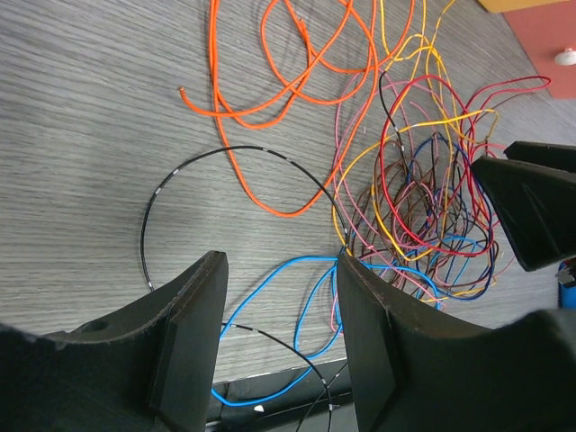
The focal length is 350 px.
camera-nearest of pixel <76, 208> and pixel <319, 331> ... pixel <76, 208>
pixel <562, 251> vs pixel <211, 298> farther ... pixel <562, 251>
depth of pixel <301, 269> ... 24 cm
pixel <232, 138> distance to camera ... 19 cm
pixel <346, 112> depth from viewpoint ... 23 cm
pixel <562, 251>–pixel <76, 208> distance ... 26 cm
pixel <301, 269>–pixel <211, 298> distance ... 12 cm
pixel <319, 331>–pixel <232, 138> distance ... 15 cm
